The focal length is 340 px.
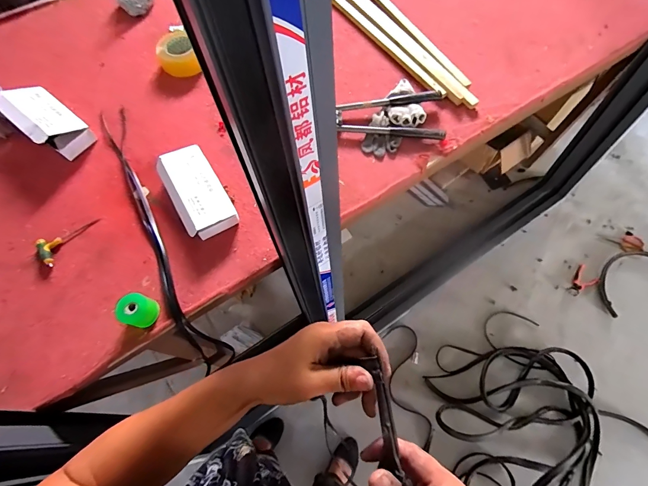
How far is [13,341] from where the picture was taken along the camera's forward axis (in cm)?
67.7

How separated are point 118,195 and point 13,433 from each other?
1.638 feet

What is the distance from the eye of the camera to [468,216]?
177.5 centimetres

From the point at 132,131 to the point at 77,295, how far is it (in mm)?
439

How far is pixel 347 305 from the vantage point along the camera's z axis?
1.625 metres

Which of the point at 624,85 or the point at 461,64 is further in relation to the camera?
the point at 624,85

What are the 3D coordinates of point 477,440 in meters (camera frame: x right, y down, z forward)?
(0.573, 0.739, 1.254)

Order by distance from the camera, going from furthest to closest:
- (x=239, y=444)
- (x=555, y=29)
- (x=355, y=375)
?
1. (x=555, y=29)
2. (x=239, y=444)
3. (x=355, y=375)

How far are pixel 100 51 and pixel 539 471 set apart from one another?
2.070m

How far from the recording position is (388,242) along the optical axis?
1.779 metres

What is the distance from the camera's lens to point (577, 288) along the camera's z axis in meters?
1.547

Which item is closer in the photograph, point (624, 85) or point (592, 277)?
point (624, 85)

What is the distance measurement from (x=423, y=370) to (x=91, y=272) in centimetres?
121.4

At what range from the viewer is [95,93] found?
0.944 meters

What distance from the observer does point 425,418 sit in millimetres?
1326

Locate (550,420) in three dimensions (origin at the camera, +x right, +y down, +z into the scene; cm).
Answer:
(88.8, 69.7, 131.8)

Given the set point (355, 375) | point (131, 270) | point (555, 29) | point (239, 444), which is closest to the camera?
point (355, 375)

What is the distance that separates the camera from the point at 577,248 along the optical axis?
1606mm

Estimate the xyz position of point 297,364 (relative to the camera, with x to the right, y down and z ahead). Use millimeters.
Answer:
(-23, 105, 290)

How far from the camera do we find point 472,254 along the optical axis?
1562 mm

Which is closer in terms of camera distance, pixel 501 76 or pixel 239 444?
pixel 239 444

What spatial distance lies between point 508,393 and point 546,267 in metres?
0.613

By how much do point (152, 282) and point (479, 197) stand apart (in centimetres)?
162.9
